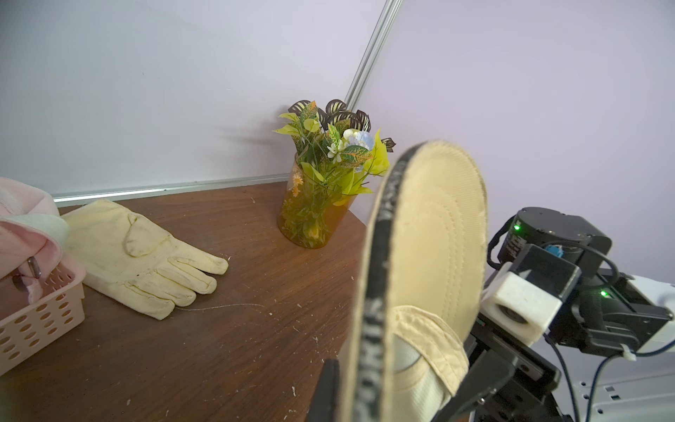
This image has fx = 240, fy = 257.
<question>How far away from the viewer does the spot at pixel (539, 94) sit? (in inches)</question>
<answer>19.3</answer>
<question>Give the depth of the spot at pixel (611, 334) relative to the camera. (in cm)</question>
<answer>22.0</answer>
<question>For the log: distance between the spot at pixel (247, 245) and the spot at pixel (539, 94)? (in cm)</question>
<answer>67.4</answer>
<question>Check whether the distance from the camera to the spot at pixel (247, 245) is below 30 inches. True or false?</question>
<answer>True</answer>
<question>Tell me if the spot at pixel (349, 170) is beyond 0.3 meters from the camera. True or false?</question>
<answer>True</answer>
